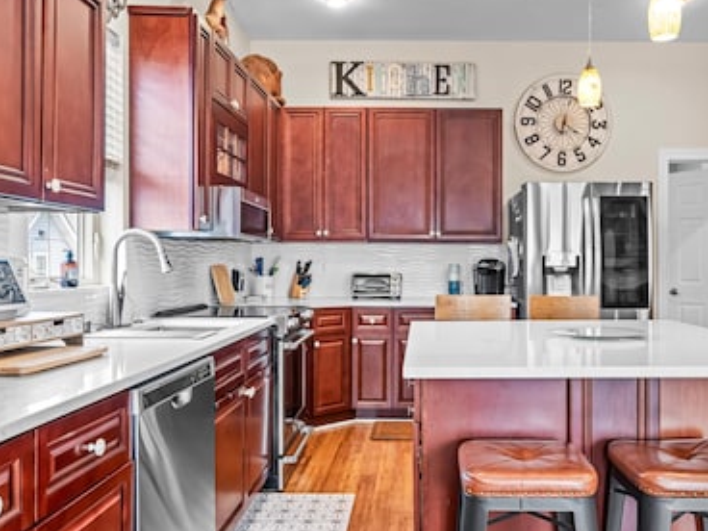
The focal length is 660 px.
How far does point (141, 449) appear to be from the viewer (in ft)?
5.82

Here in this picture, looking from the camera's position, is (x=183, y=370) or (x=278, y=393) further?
(x=278, y=393)

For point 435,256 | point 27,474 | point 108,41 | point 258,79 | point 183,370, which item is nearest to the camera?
point 27,474

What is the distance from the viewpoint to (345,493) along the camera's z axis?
10.8ft

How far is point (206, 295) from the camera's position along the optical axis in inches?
166

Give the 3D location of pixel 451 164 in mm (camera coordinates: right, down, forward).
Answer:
(738, -756, 4926)

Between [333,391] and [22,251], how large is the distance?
8.71ft

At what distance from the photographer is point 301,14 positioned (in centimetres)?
476

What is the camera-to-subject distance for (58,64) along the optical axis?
77.5 inches

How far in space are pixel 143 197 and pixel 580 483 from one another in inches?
90.4

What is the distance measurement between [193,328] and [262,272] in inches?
93.4

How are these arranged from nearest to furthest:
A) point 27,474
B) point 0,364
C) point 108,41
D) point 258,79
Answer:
point 27,474, point 0,364, point 108,41, point 258,79

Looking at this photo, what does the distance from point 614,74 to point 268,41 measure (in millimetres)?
2778

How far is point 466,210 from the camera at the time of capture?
492 centimetres

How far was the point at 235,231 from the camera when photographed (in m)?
3.31

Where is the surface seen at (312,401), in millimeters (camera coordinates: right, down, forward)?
(-265, 910, 4475)

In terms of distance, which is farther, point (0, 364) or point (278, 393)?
point (278, 393)

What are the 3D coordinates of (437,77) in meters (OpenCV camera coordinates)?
(0.67, -1.48, 5.23)

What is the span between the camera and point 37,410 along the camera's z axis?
4.28 ft

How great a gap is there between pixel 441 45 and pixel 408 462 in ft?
10.7

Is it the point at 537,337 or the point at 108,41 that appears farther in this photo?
the point at 108,41

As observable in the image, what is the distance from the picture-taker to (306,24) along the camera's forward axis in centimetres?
495

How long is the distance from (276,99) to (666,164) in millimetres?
3103
